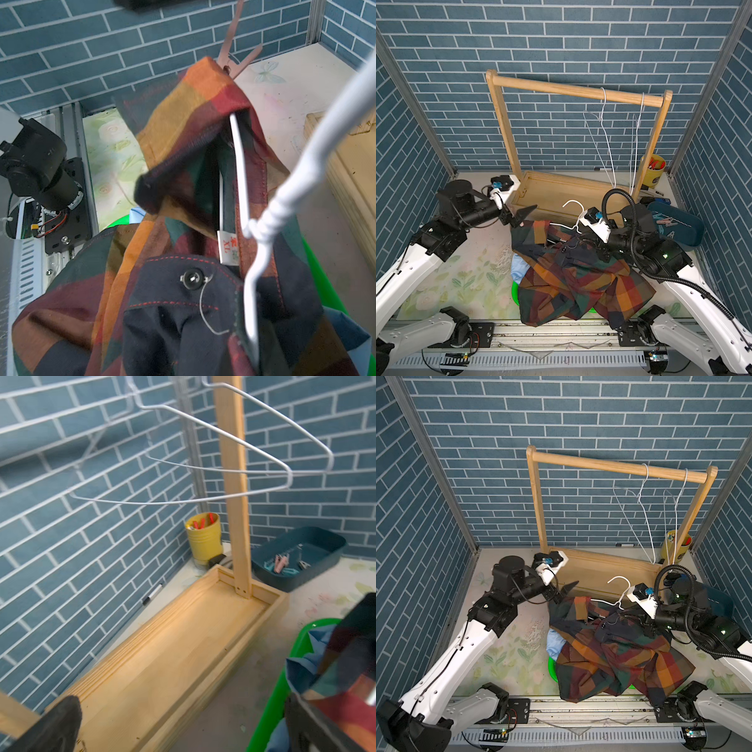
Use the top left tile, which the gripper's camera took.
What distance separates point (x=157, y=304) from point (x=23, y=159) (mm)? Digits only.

334

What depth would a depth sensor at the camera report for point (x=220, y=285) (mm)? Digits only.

139

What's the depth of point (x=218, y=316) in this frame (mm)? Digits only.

137

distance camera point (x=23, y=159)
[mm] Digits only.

407

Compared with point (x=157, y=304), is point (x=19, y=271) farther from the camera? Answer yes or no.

yes

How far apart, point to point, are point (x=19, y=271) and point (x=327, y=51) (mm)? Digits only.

859

